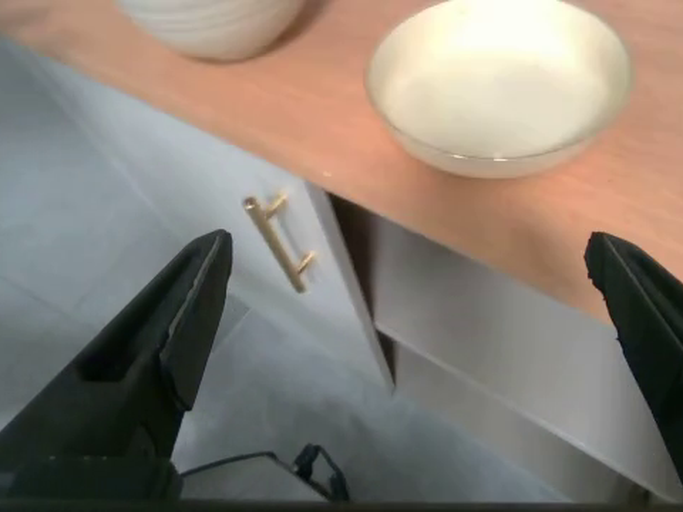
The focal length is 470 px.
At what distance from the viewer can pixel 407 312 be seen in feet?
1.933

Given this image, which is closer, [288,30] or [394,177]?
[394,177]

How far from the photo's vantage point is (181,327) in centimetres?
9.1

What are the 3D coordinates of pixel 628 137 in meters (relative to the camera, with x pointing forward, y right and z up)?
(0.231, 0.149, 0.062)

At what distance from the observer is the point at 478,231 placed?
213 mm

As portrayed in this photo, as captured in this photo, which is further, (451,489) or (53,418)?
(451,489)

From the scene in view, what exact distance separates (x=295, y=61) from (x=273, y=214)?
0.123 m

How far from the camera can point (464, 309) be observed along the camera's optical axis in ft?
1.889

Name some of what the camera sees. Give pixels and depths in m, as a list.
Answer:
- dish [497,83]: 0.267 m

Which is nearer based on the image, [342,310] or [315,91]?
[315,91]

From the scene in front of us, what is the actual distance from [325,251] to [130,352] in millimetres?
333

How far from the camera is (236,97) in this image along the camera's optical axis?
0.953 ft

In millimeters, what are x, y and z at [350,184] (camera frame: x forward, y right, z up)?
(239, 5, 37)

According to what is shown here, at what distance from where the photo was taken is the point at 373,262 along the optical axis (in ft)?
2.081

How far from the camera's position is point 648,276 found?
0.319ft

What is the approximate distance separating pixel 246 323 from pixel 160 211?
1.349ft

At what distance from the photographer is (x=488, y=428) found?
74.1 cm

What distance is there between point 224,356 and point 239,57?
869 mm
